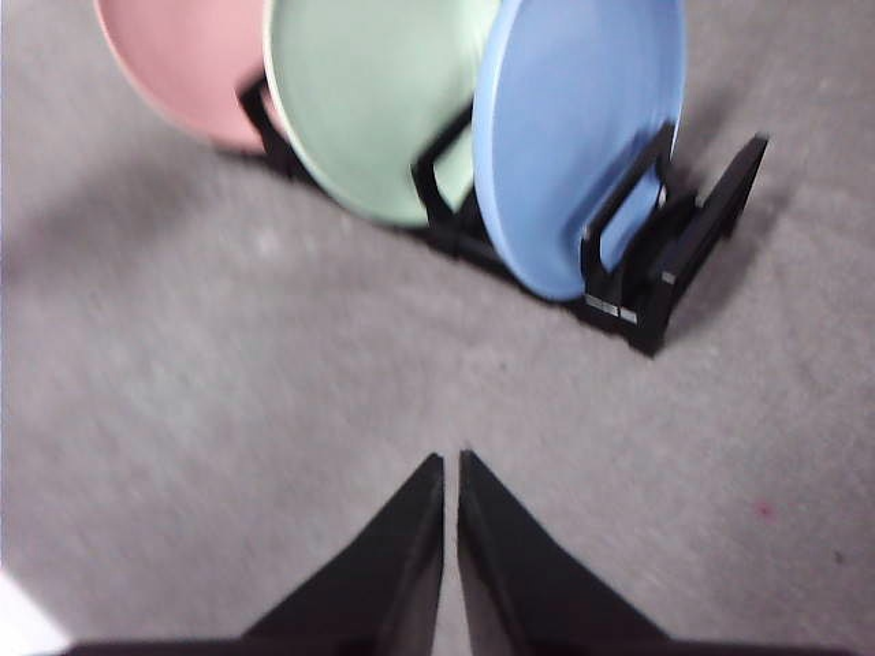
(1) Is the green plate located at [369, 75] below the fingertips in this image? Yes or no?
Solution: no
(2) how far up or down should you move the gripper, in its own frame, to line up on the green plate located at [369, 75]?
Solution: 79 mm up
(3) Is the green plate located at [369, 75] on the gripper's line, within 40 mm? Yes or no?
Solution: no
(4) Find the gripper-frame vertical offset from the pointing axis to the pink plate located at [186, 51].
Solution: 96 mm up
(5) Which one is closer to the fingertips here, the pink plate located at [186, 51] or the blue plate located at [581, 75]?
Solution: the blue plate
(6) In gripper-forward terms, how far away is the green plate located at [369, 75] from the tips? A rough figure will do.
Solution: 343 mm
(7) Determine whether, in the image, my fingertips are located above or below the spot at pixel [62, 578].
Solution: above
